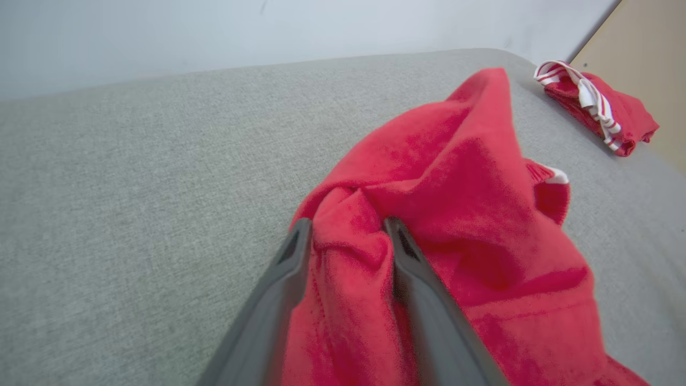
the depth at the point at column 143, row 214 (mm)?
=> Approximately 141mm.
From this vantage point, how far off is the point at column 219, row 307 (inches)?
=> Looks like 4.7in.
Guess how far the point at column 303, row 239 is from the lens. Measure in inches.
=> Close to 3.5in.
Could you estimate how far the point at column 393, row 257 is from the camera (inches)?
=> That's 3.3in.
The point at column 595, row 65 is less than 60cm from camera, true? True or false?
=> false
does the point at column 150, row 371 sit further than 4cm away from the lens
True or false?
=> true
